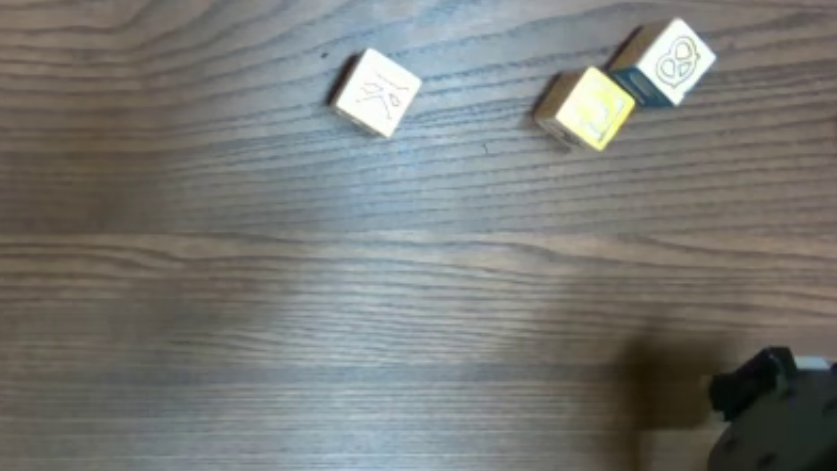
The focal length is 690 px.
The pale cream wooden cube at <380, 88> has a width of 3 centimetres.
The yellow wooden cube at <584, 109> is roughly 4 centimetres across.
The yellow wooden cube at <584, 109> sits 33 centimetres from the camera.
